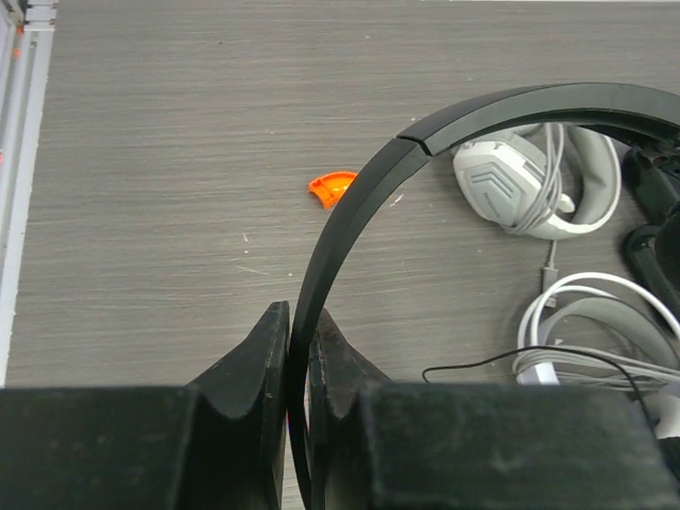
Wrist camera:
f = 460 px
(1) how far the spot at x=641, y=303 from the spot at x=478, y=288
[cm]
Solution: 19.6 cm.
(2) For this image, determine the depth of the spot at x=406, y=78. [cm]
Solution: 63.2 cm.
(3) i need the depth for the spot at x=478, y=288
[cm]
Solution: 53.9 cm.
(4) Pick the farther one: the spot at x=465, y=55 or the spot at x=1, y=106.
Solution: The spot at x=465, y=55.
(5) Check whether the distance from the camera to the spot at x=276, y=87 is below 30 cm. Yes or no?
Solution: No.
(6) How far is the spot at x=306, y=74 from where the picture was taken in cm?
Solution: 60.9 cm.
